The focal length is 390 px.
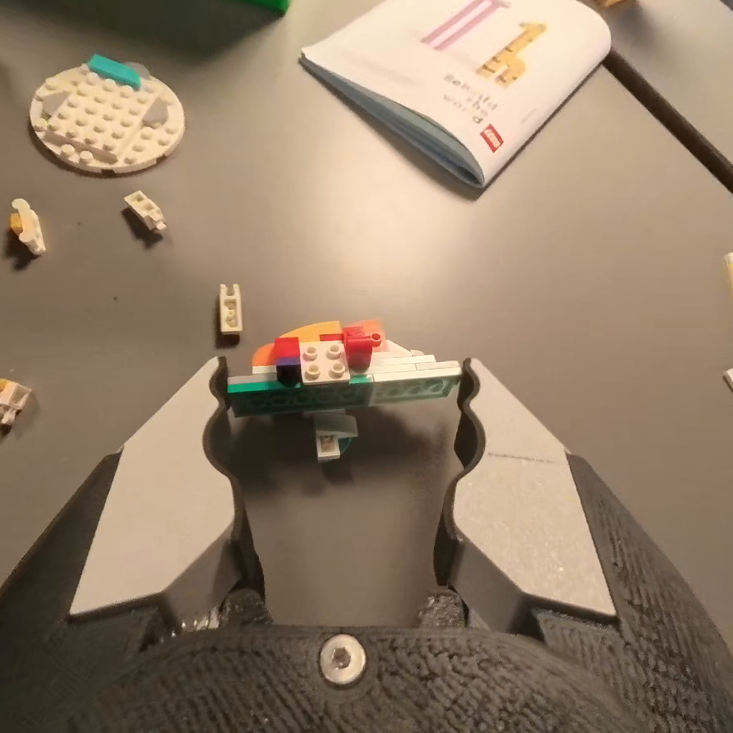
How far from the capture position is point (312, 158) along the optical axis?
200 mm

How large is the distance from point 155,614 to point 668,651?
7.5 cm

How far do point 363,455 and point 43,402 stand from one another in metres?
0.117

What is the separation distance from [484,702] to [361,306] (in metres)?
0.147

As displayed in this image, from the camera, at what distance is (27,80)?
0.595 ft

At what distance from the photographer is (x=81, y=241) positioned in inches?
6.18

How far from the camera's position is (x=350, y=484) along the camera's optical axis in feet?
0.469

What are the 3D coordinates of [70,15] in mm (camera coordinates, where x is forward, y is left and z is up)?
(202, 153, 179)

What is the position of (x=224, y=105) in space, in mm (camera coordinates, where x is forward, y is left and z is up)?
(201, 73, 131)

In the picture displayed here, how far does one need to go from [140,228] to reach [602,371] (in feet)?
0.717

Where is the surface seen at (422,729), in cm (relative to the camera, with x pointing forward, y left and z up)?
(4.2, -0.6, -4.2)

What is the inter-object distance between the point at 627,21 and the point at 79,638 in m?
0.455

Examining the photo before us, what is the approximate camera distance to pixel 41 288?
14.6cm

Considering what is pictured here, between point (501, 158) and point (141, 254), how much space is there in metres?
0.185

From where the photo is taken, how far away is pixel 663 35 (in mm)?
316

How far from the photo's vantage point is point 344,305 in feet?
0.564

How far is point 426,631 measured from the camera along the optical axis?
51 mm

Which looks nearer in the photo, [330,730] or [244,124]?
[330,730]

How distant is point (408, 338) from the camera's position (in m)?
0.173
